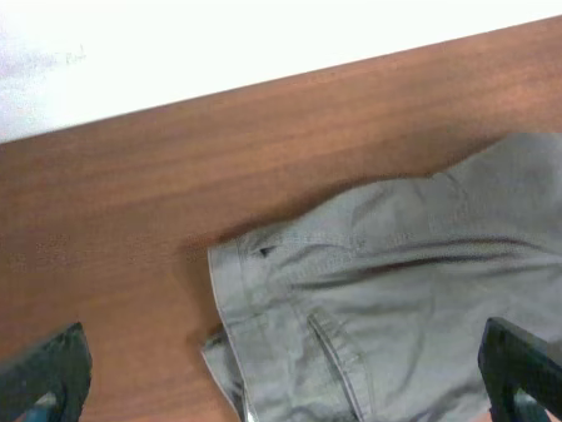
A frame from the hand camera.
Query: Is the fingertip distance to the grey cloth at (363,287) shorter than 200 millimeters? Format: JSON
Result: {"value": false}
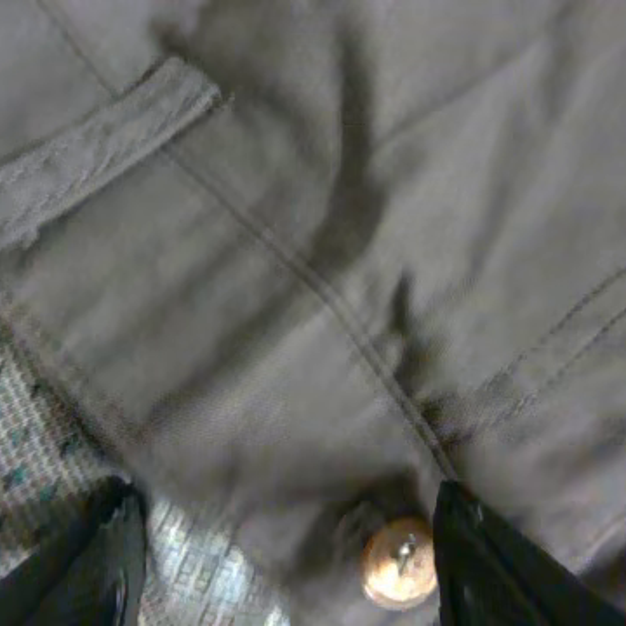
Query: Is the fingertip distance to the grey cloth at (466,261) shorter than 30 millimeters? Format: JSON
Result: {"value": false}
